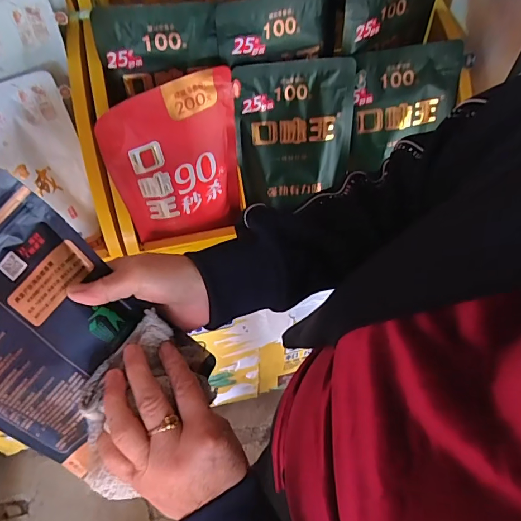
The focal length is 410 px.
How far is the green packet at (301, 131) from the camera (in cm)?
53.6
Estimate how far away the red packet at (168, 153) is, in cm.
50.4
